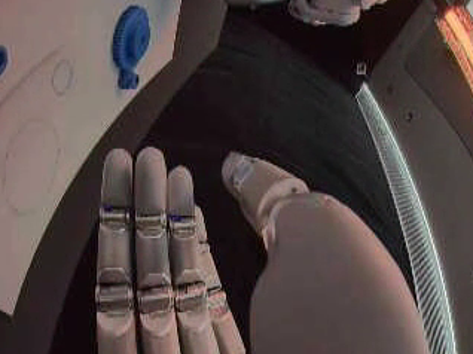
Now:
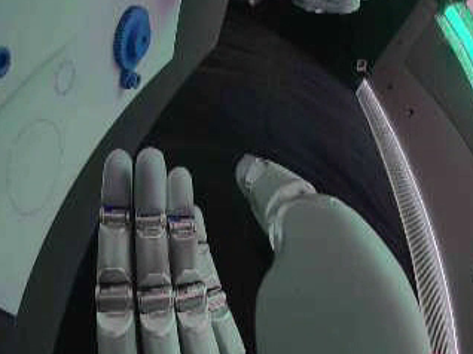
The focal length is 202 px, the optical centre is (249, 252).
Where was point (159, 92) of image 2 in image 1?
[159, 93]
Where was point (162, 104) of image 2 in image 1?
[162, 105]
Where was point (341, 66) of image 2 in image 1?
[340, 69]
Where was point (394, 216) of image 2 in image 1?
[393, 218]
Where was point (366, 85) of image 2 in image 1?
[366, 89]
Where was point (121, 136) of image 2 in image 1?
[120, 135]
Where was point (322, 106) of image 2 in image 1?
[321, 108]
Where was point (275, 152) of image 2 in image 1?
[276, 154]
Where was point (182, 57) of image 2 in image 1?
[181, 57]
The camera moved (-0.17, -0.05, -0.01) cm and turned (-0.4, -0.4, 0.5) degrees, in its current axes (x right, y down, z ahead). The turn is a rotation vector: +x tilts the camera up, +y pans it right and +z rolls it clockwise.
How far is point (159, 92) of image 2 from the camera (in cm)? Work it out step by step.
Match in image 1: (159, 93)
Lens distortion: too large to triangulate
Estimated depth ≈ 32.3 cm
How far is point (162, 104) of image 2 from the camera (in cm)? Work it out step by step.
Match in image 1: (162, 105)
Lens distortion: too large to triangulate
Estimated depth ≈ 36.4 cm
